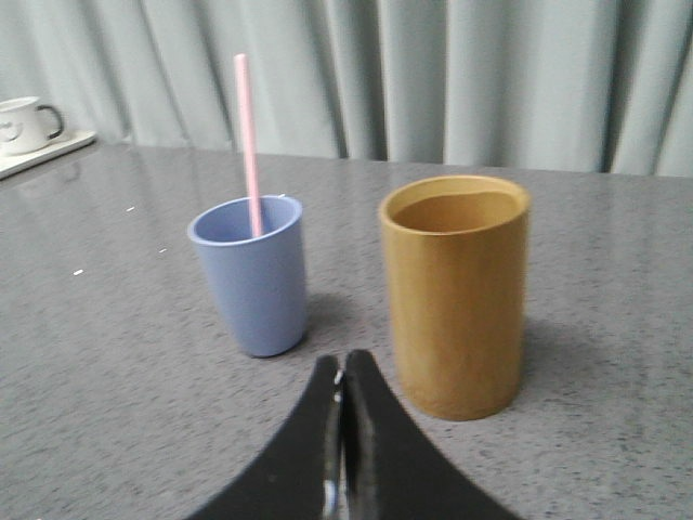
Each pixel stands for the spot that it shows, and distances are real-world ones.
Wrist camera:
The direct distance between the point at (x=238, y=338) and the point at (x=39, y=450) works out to 14.4 centimeters.
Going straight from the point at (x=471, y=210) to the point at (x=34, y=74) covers 105.6 centimeters.
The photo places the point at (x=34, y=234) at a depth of 67.8 centimeters.
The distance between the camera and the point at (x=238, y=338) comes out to 39.8 centimeters.
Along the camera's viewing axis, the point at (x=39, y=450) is 34.9 centimeters out.
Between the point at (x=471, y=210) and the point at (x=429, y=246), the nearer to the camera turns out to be the point at (x=429, y=246).
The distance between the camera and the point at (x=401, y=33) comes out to 66.9 centimeters.
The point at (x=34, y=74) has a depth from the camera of 106.3 centimeters.
